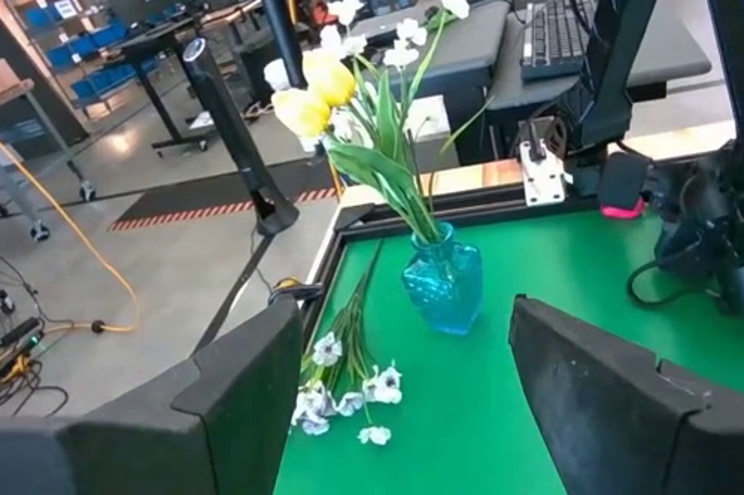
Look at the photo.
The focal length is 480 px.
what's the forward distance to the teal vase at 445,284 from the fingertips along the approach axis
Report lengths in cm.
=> I'd say 34.6 centimetres.
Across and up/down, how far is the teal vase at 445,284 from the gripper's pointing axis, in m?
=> It's 0.068 metres to the right and 0.161 metres down.
